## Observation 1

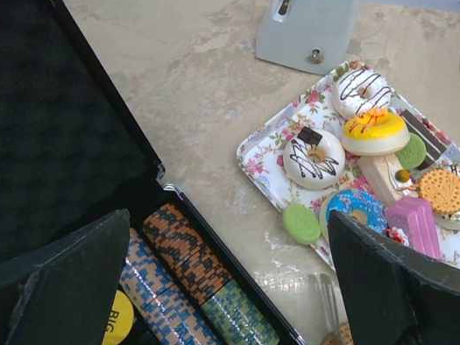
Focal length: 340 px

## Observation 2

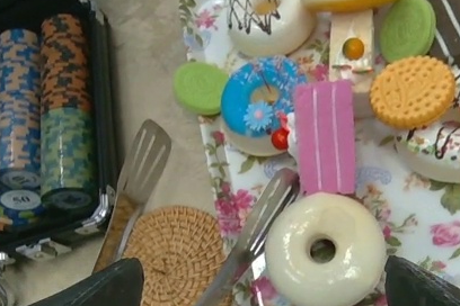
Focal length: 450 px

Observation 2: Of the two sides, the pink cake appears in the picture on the right.
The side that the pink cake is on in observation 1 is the right.
